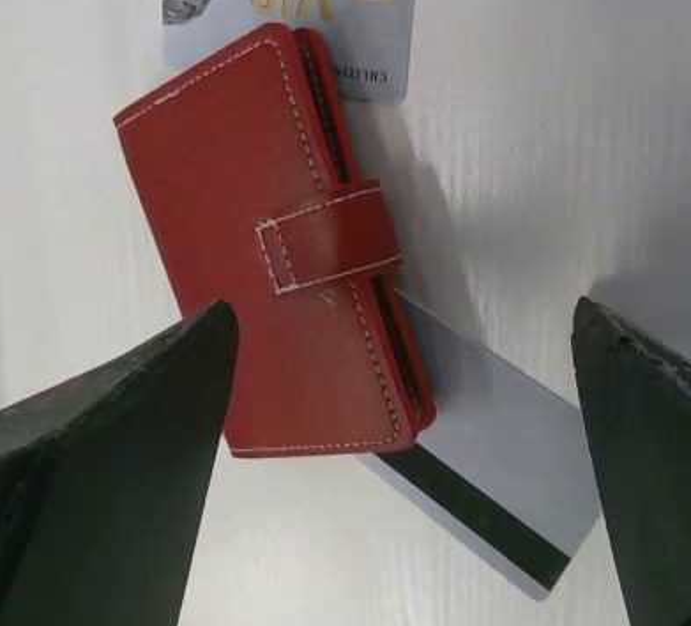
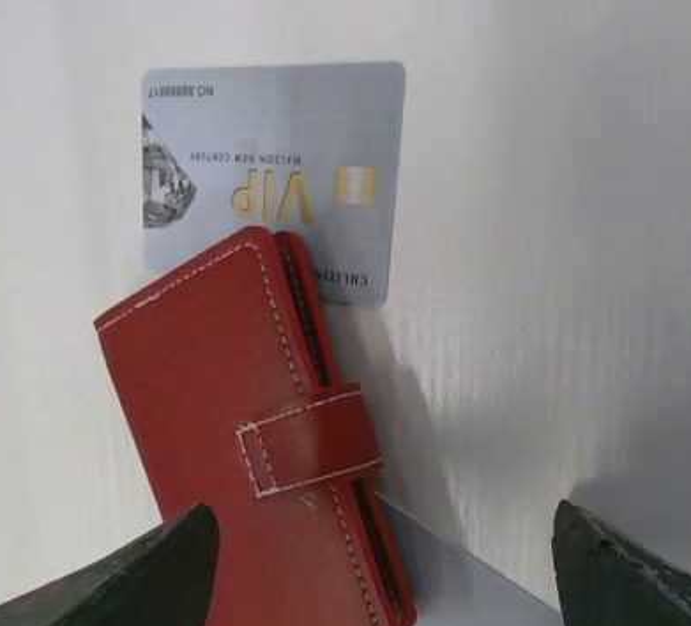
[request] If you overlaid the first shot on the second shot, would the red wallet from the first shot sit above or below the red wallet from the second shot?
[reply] Above.
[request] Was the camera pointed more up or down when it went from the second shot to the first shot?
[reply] Down.
